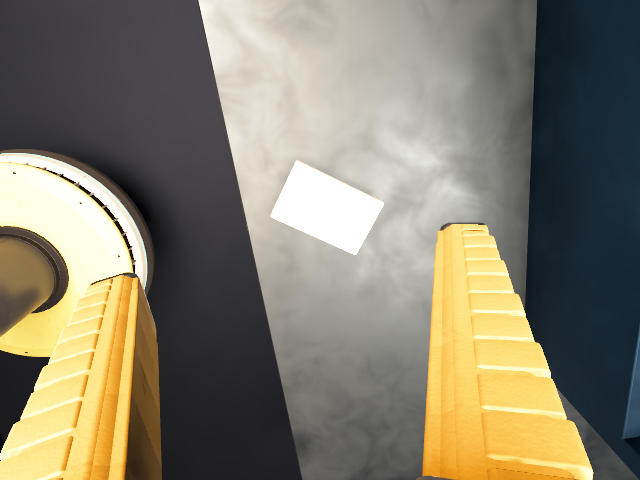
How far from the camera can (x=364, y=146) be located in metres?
0.429

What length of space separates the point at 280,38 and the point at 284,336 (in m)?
0.344

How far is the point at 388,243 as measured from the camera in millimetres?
469

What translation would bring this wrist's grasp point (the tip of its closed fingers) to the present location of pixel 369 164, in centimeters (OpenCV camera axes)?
(6.6, -10.0, 26.9)

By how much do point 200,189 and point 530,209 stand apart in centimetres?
82.9

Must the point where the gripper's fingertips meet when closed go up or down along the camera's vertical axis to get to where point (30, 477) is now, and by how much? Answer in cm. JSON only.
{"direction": "down", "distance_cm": 2.5}

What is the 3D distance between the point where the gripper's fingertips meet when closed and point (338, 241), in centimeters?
28.9

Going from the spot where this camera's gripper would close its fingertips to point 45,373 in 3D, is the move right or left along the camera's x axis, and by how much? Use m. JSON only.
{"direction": "left", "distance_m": 0.057}

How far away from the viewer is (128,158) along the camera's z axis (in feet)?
3.343

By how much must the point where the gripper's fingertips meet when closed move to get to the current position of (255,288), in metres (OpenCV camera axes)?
(-0.180, 0.128, 0.995)

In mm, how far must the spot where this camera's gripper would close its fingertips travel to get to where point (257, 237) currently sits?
298

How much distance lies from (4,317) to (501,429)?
0.844 metres

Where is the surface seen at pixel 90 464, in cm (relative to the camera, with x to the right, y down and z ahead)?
(-4.1, 4.0, 7.0)

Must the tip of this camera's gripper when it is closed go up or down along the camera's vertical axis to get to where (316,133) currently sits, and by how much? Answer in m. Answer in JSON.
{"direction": "up", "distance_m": 0.130}

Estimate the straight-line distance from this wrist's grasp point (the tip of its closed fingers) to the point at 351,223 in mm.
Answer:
286

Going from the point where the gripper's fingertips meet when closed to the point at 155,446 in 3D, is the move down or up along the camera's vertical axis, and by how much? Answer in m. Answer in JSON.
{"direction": "down", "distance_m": 0.036}

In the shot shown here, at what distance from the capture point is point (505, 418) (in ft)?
0.214

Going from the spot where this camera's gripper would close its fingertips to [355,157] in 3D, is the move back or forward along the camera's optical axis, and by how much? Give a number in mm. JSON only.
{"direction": "forward", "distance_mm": 265}

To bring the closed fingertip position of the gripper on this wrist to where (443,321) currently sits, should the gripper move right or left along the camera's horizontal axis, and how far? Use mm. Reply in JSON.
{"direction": "right", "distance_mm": 42}

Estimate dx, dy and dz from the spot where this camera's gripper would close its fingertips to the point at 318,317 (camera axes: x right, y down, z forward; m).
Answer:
(0.009, 0.082, 0.330)
